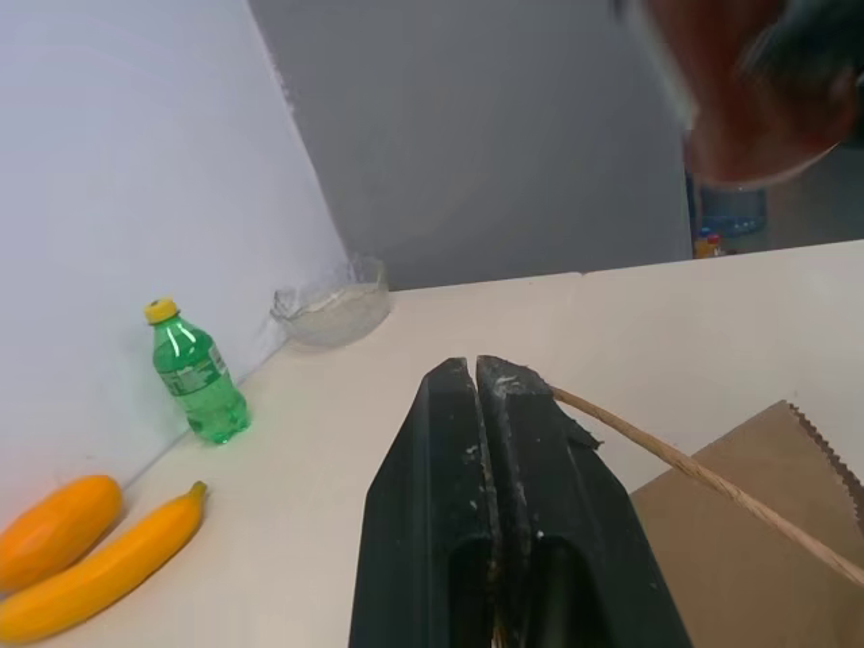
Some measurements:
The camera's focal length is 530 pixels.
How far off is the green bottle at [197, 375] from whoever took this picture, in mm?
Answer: The green bottle at [197, 375] sits 530 mm from the camera.
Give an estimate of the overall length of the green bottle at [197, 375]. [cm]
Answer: The length of the green bottle at [197, 375] is about 16.3 cm.
